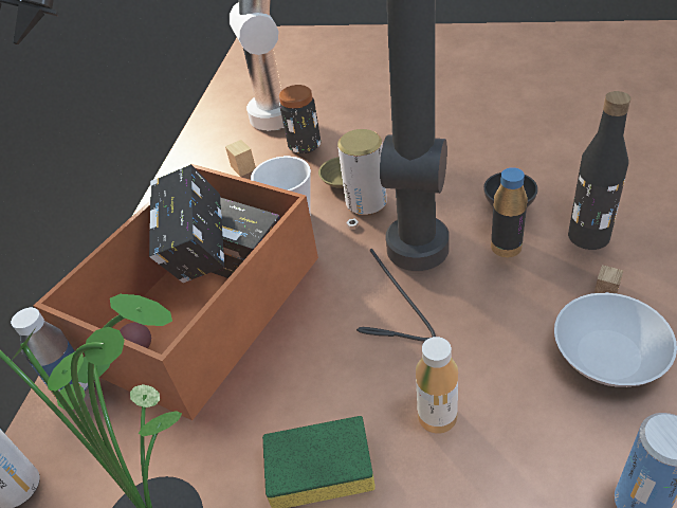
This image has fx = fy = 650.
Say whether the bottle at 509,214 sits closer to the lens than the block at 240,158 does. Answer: Yes.
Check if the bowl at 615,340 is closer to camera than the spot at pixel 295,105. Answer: Yes.
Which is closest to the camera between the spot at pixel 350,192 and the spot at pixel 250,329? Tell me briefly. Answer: the spot at pixel 250,329
